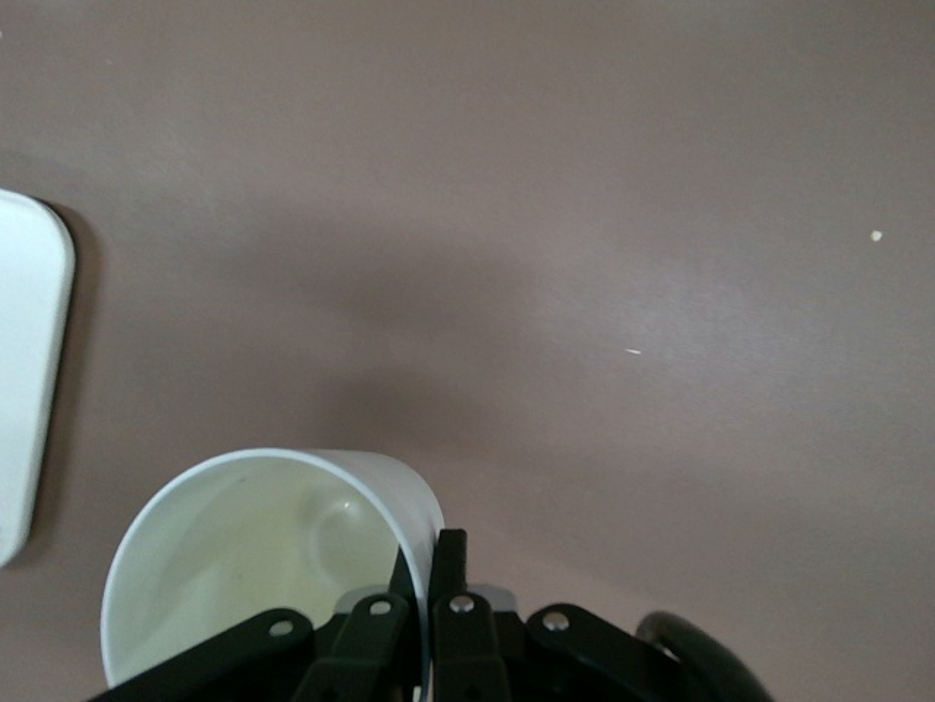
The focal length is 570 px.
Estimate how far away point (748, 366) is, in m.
0.28
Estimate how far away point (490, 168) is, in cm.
28.6
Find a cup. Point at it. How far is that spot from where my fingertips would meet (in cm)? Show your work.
Where the fingertips would meet: at (433, 559), depth ≈ 16.4 cm
Cup: at (257, 530), depth ≈ 17.8 cm
Ahead = object depth − fingertip depth = 17.8 − 16.4 = 1.4 cm
Right of the fingertips ≈ -5.7 cm
Down from the fingertips ≈ -0.4 cm
Distance = √(ahead² + right² + down²) = √(1.4² + (-5.7)² + (-0.4)²) = 5.9 cm
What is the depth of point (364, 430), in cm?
30.5
